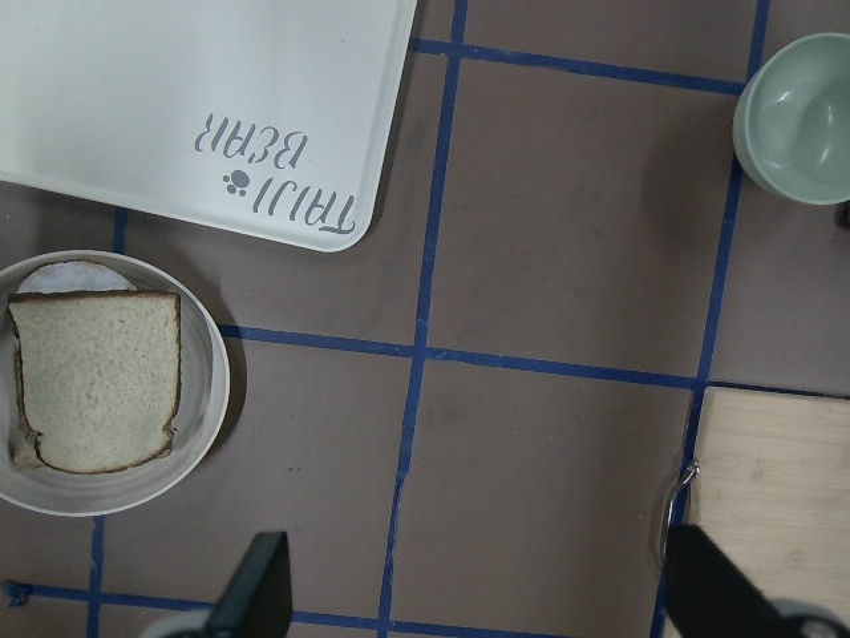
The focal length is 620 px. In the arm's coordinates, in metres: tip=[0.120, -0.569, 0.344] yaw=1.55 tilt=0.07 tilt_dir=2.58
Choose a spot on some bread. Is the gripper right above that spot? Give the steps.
Bread: pixel (98, 355)
Where the gripper would land: (428, 368)
Offset right in the image: about -0.251 m
Offset up in the image: about 0.020 m
Image right, in the arm's axes = (cos(yaw), sin(yaw)) = (cos(1.55), sin(1.55)) = (0.021, 1.000)
Image up, in the arm's axes = (-sin(yaw), cos(yaw)) = (-1.000, 0.021)
Move = offset right * image right + offset up * image up = -0.251 * (0.021, 1.000) + 0.020 * (-1.000, 0.021) = (-0.025, -0.251) m
Goal = tip + move = (0.120, -0.569) + (-0.025, -0.251) = (0.095, -0.820) m
Length of the move = sqrt((-0.025)^2 + (-0.251)^2) = 0.252 m
Lined up (within 0.02 m)? 0.252 >= 0.02, so no
